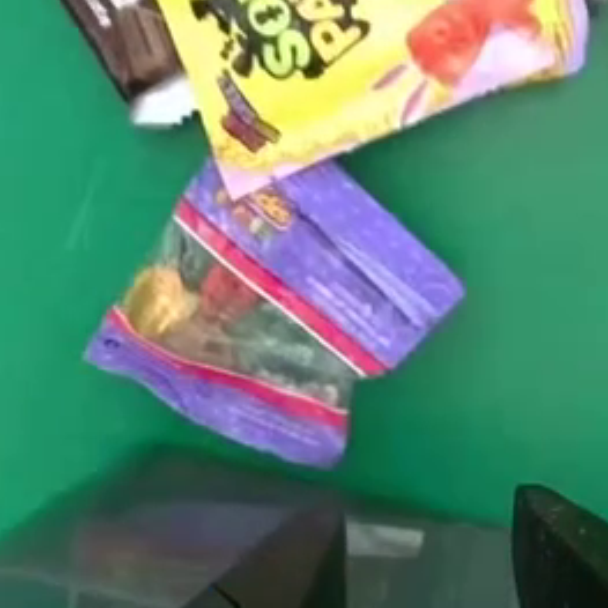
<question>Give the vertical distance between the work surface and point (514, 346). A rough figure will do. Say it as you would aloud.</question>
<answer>zero centimetres</answer>
